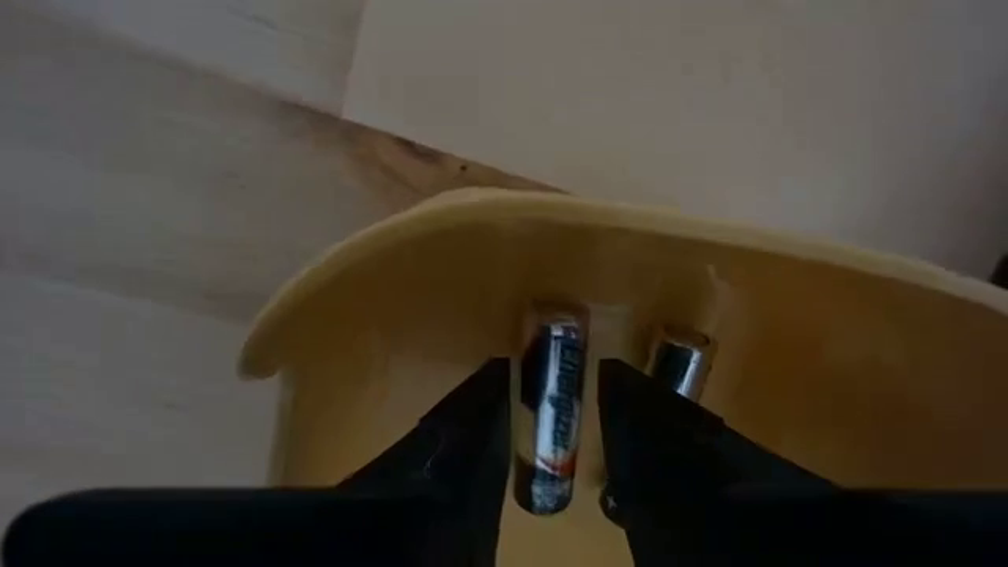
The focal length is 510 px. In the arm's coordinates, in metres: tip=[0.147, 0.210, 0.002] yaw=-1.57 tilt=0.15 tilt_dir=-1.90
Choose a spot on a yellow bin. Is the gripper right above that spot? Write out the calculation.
Yellow bin: at (474, 270)
Going straight down, the gripper lands at: (557, 373)
Error right in the image ≈ -0.016 m
Error up in the image ≈ 0.021 m
Image right, in the arm's axes = (cos(yaw), sin(yaw)) = (cos(-1.57), sin(-1.57)) = (0.001, -1.000)
Image up, in the arm's axes = (-sin(yaw), cos(yaw)) = (1.000, 0.001)
Move = error right * image right + error up * image up = -0.016 * (0.001, -1.000) + 0.021 * (1.000, 0.001) = (0.021, 0.016) m
Goal = tip + move = (0.147, 0.210) + (0.021, 0.016) = (0.168, 0.226) m
Distance to move = sqrt(0.021^2 + 0.016^2) = 0.026 m
Lined up (within 0.02 m)? 0.026 >= 0.02, so no
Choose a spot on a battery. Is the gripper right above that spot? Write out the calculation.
Battery: at (555, 322)
Going straight down, the gripper lands at: (557, 373)
Error right in the image ≈ -0.002 m
Error up in the image ≈ 0.015 m
Image right, in the arm's axes = (cos(yaw), sin(yaw)) = (cos(-1.57), sin(-1.57)) = (0.001, -1.000)
Image up, in the arm's axes = (-sin(yaw), cos(yaw)) = (1.000, 0.001)
Move = error right * image right + error up * image up = -0.002 * (0.001, -1.000) + 0.015 * (1.000, 0.001) = (0.015, 0.002) m
Goal = tip + move = (0.147, 0.210) + (0.015, 0.002) = (0.162, 0.212) m
Distance to move = sqrt(0.015^2 + 0.002^2) = 0.015 m
Lined up (within 0.02 m)? 0.015 < 0.02, so yes
